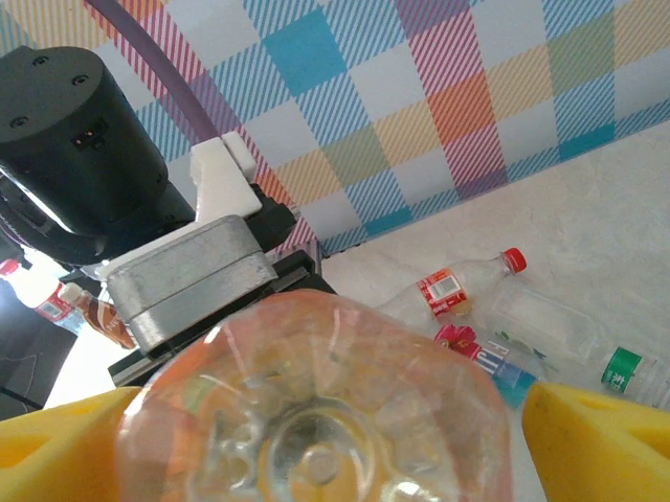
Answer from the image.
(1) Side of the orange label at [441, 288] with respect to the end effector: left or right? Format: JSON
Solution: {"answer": "right"}
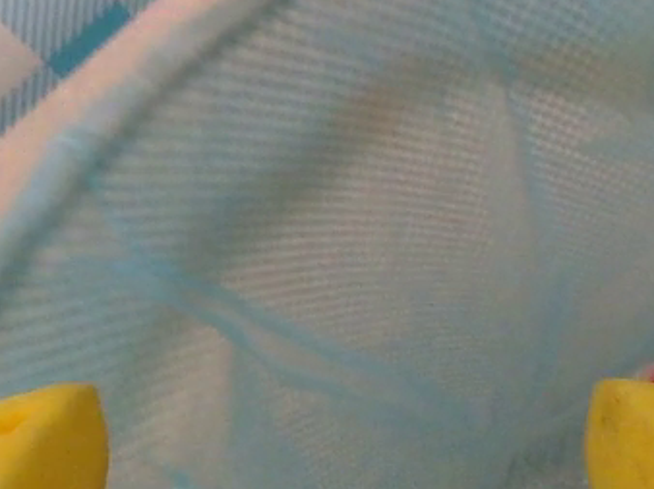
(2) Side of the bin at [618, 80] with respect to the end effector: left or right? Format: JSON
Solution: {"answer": "right"}
